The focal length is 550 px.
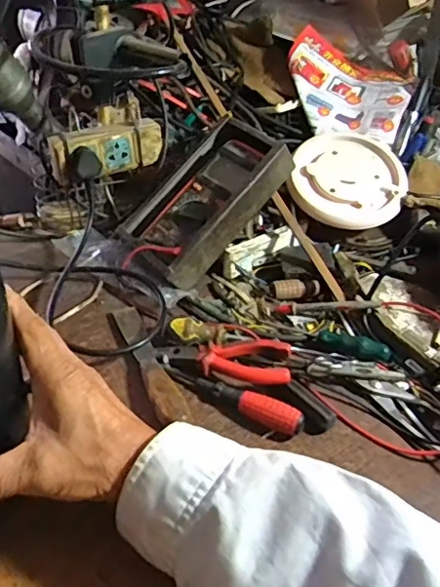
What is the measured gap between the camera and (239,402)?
498 mm

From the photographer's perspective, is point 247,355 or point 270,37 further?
point 270,37

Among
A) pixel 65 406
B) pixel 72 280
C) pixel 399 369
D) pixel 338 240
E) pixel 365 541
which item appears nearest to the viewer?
pixel 365 541

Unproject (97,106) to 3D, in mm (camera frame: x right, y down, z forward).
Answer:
(-151, -230, 654)

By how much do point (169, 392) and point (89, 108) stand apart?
376mm

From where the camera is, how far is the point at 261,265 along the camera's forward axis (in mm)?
676

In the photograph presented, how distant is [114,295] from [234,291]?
0.14 m

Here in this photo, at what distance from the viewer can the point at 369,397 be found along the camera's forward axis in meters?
0.53

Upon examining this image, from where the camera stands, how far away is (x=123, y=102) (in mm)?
712

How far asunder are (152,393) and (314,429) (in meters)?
0.14

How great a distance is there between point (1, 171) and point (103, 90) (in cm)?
60.5

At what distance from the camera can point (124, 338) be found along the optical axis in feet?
1.83

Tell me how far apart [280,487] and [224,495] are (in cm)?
3.5

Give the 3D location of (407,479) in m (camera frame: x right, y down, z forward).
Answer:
(0.154, 0.151, 0.469)

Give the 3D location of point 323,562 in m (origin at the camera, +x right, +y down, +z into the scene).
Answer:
(0.059, 0.151, 0.333)

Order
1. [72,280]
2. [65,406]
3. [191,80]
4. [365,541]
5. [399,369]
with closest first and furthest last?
[365,541] → [65,406] → [399,369] → [72,280] → [191,80]

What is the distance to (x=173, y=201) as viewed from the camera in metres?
0.66

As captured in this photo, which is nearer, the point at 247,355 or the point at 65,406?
the point at 65,406

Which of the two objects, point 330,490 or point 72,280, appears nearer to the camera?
point 330,490

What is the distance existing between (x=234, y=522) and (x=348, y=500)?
0.230ft

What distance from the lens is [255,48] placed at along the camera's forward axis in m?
0.89

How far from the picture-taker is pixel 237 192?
0.62m

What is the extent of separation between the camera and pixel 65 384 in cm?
37.6
